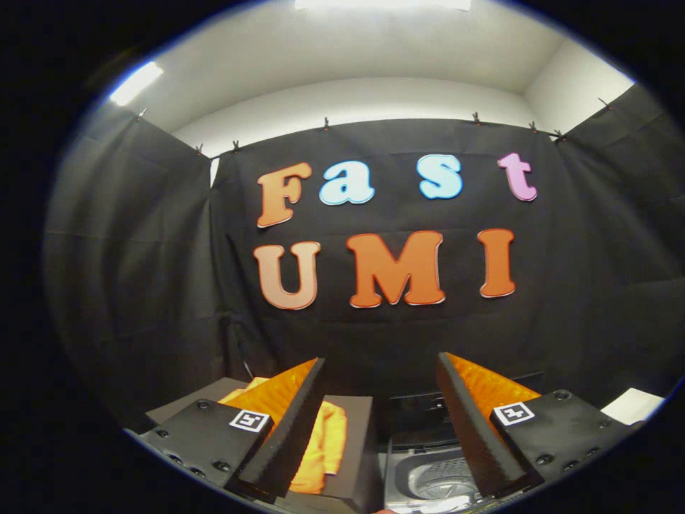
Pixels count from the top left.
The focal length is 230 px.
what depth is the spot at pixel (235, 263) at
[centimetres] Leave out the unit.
102.0

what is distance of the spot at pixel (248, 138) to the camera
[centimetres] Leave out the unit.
116.2

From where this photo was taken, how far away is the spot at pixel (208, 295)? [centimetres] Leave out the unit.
91.9

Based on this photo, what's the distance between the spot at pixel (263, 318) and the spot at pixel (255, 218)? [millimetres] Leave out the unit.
528

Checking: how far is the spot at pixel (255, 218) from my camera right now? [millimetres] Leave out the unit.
1015

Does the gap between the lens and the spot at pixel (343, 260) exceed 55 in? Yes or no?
No

